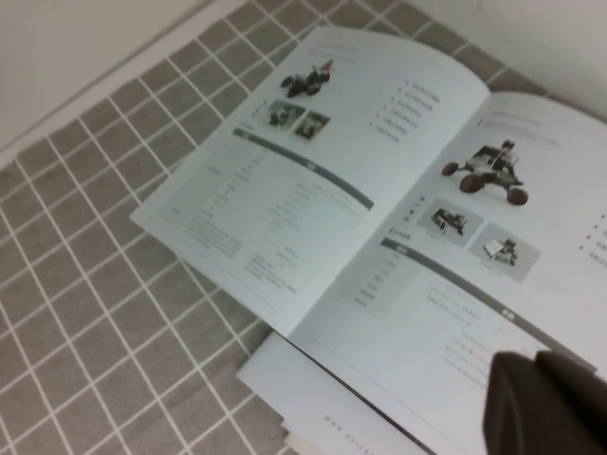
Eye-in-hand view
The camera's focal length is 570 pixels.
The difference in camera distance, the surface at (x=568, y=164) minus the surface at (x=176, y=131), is -14 cm.
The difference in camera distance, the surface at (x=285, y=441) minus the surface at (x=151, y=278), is -9 cm.
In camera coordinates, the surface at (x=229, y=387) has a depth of 46 cm.
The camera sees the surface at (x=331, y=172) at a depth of 50 cm.
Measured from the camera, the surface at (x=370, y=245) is 47 cm away.
